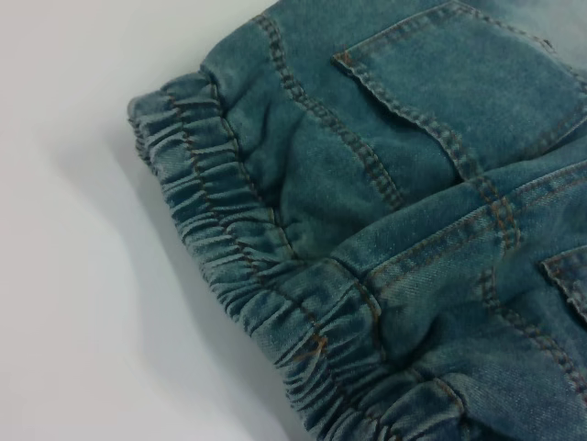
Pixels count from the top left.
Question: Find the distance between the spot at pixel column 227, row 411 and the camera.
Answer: 23.3 centimetres

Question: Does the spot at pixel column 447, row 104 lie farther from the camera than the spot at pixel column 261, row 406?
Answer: yes

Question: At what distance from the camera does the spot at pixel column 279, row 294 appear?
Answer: 23.0 centimetres

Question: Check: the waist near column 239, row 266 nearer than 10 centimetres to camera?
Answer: no

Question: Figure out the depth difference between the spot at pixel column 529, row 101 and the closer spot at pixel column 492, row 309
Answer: 4.7 centimetres

